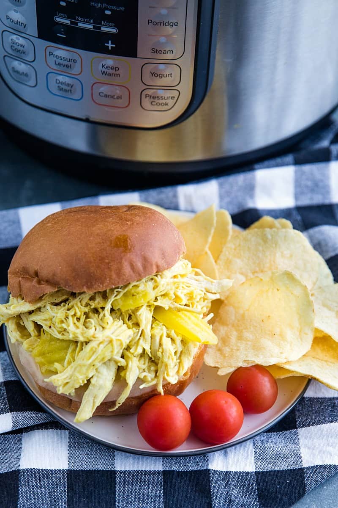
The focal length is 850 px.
Query: If I'm looking through this camera, how far away is the potato chip @ (262, 323)?
Result: 53.1 centimetres.
Query: What size is the toasted bun crust @ (93, 251) along its longest edge?
Result: 9.8 centimetres.
Query: Okay, and how long is the less normal more indicator?
Result: 3.9 centimetres.
Query: Compared to 4 centimetres, is the potato chip @ (262, 323) wider? Write 1 for yes and 0 for no.
Result: 1
Query: 4 centimetres wide hole, the cherry tomato @ (216, 416) pass or not
Write 1 for yes and 0 for no.
Result: 1
